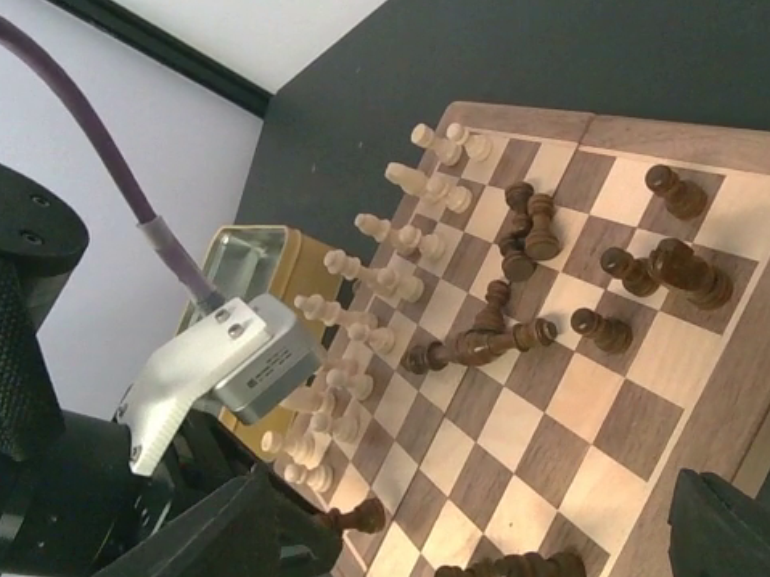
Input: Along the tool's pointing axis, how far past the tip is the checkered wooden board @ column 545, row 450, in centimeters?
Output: Roughly 14.4 centimeters.
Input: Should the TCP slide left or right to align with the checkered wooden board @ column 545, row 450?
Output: Easy: right.
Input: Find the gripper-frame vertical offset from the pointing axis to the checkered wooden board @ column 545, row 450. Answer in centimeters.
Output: The gripper should go 11.0 centimeters down.
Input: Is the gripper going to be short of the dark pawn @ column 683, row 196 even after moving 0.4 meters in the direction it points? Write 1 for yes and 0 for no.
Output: 0
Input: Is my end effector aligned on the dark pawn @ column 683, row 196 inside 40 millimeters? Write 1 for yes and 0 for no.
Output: 0
